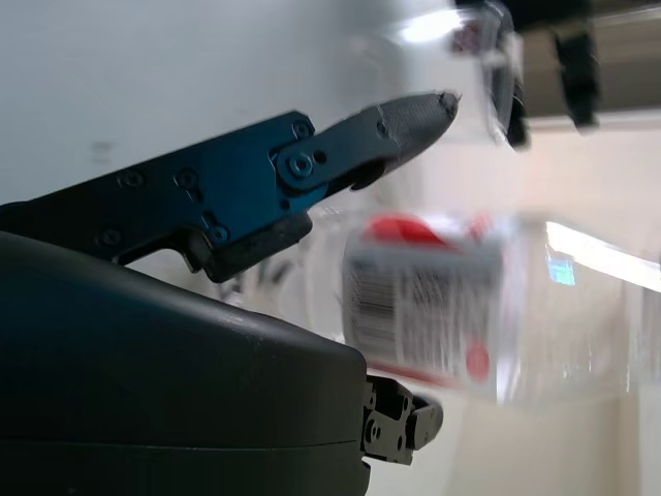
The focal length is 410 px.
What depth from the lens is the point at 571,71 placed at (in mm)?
313

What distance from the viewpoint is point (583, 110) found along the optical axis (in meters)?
0.324

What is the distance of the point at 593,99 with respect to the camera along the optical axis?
12.60 inches
